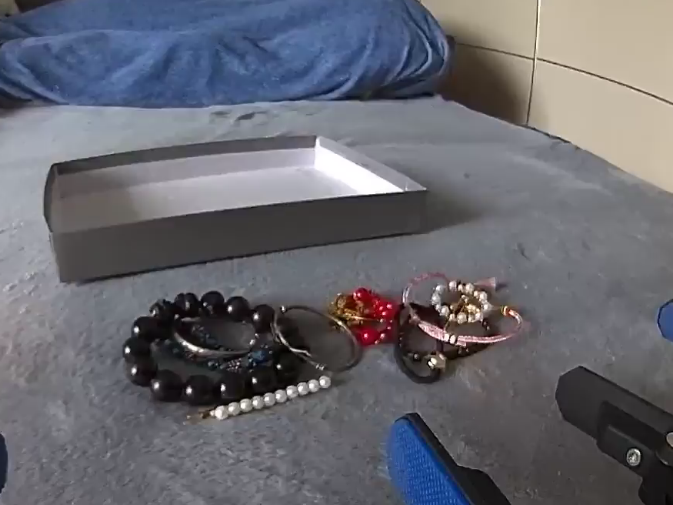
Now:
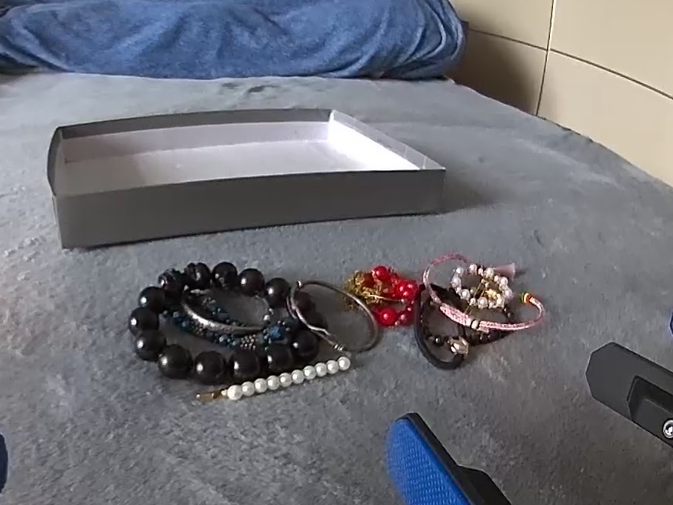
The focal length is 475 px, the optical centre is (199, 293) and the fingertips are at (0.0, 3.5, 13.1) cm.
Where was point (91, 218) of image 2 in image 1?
[86, 252]
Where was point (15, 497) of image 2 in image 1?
out of view
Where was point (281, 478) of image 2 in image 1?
[265, 489]
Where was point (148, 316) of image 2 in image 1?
[141, 344]
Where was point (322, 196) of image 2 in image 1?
[309, 222]
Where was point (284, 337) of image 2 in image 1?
[268, 360]
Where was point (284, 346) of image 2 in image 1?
[268, 368]
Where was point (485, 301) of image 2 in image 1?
[464, 316]
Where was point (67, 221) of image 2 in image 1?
[64, 256]
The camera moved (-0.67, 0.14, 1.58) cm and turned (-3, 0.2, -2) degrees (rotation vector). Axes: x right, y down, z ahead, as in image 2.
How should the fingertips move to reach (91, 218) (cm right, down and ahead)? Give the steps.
In image 1: (86, 252)
Lens distortion: small
Corrected for the turn = (86, 252) rotated by (3, -0.2, 2) degrees = (85, 223)
Parallax in x = 85 - 91 = -6 px, too small to triangulate
Depth by eye ~ 27.5 cm
Right of the camera ~ -6.4 cm
Down from the camera ~ -4.5 cm
From the fingertips = (right, down, depth) - fingertips = (-6.4, -4.5, 27.5) - (0.0, 3.5, 13.1) = (-6.4, -8.0, 14.4) cm
Between the fingers? no
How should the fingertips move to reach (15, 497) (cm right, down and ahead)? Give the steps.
In image 1: out of view, so can't triangulate
Depth by eye ~ 14.3 cm
Right of the camera ~ -6.3 cm
Down from the camera ~ 7.0 cm
From the fingertips = (right, down, depth) - fingertips = (-6.3, 7.0, 14.3) - (0.0, 3.5, 13.1) = (-6.3, 3.5, 1.2) cm
Between the fingers? no
